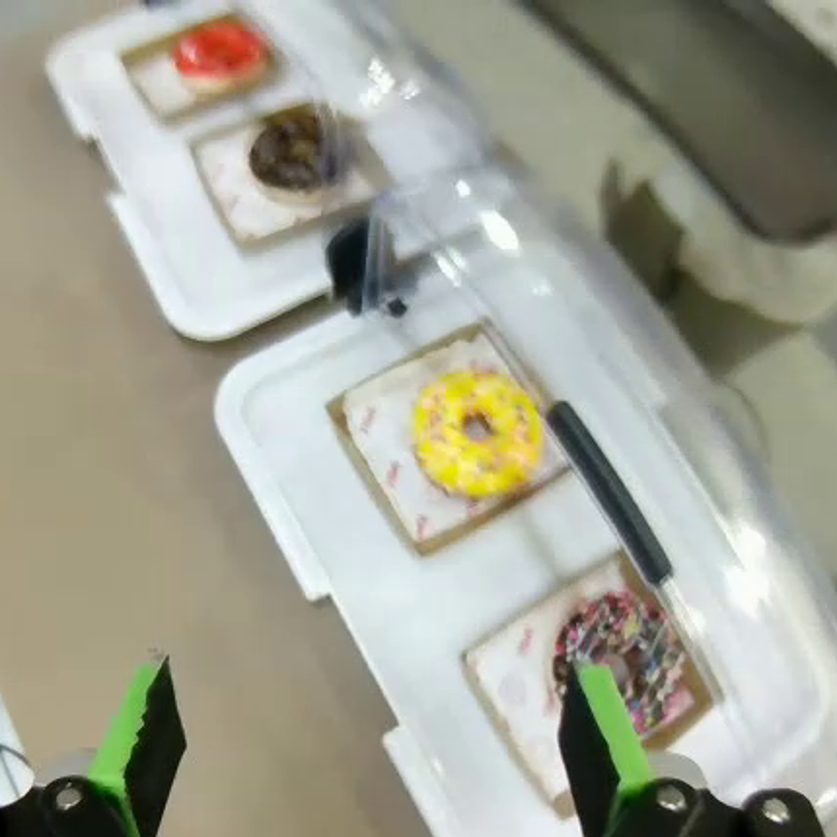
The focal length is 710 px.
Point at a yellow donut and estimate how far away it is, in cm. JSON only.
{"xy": [477, 419], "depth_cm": 50.3}
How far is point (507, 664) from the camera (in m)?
0.464
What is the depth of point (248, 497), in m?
0.513
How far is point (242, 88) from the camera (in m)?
0.607
